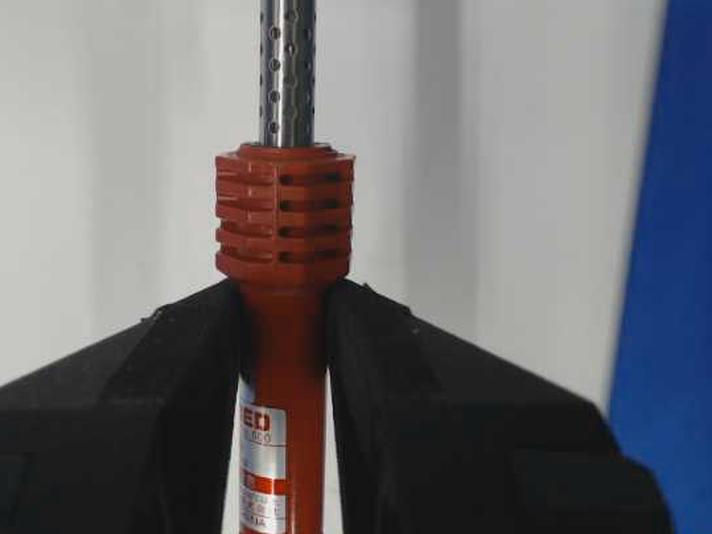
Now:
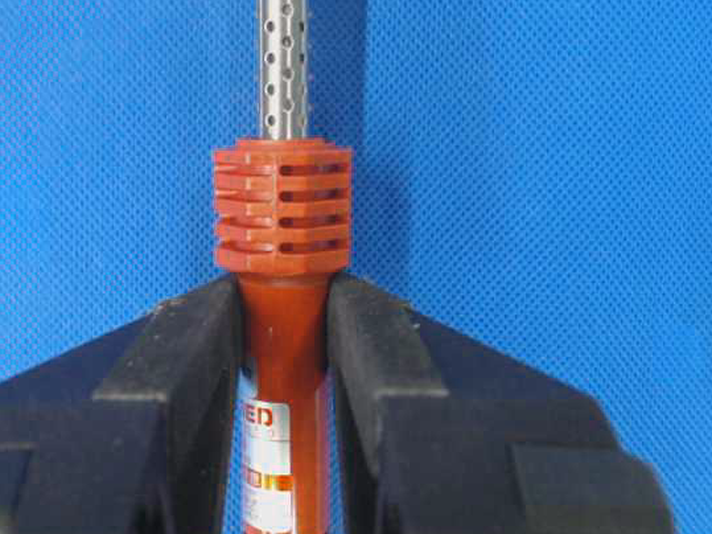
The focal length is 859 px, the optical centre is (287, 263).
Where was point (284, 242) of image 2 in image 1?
moved
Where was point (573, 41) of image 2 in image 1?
out of view
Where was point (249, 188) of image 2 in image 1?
moved
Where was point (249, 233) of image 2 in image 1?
moved
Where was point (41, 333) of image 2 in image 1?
out of view
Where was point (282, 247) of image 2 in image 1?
moved
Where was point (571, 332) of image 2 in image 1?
out of view
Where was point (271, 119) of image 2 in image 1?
moved
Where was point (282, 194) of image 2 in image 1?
moved
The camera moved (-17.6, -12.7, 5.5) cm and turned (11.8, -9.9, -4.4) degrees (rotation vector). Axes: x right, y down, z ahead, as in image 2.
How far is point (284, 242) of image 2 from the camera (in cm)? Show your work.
Match in image 1: it moved, so can't triangulate
Estimated depth ≈ 14.5 cm
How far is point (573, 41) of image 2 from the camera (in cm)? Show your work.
Match in image 1: out of view, so can't triangulate
Estimated depth ≈ 15.1 cm
